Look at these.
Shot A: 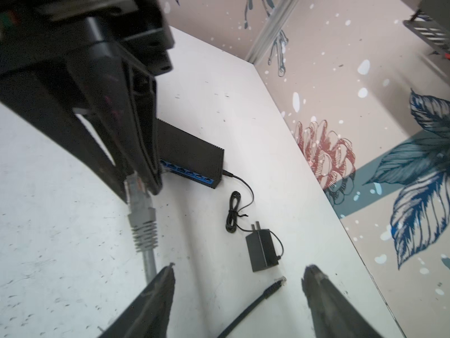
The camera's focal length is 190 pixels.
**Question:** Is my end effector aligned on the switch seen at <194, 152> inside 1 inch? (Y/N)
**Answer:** N.

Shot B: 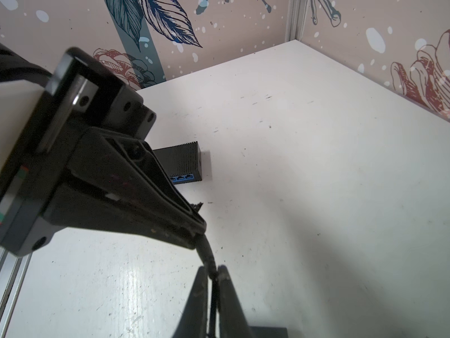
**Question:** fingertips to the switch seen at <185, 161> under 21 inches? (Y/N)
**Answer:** Y.

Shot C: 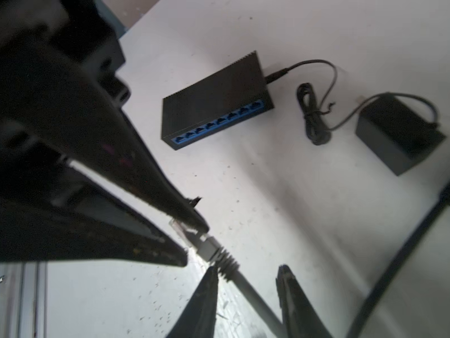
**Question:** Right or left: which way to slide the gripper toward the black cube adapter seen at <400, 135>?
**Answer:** Right.

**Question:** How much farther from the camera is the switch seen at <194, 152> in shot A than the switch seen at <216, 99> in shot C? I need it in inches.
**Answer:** 3.2 inches.

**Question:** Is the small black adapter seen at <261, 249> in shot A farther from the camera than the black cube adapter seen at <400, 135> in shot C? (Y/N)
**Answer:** Y.

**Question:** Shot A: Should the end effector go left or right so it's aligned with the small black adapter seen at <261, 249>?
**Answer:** Right.

